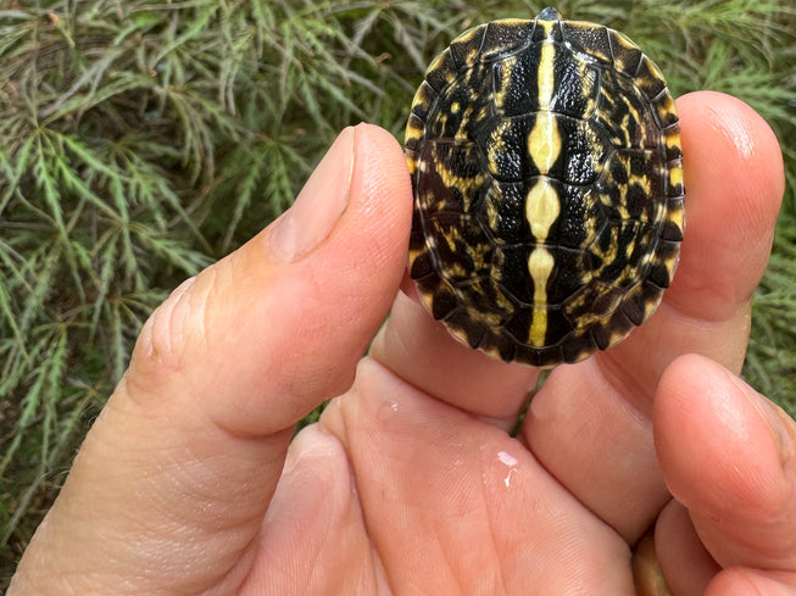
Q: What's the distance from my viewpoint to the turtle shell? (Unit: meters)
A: The turtle shell sits about 0.112 m away.
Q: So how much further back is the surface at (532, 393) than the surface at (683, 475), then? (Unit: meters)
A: Approximately 0.026 m.
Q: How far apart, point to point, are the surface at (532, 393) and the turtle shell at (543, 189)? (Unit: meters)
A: Looks like 0.028 m.
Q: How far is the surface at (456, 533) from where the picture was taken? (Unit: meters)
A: 0.114 m or so.
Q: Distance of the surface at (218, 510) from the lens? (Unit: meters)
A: Around 0.095 m.
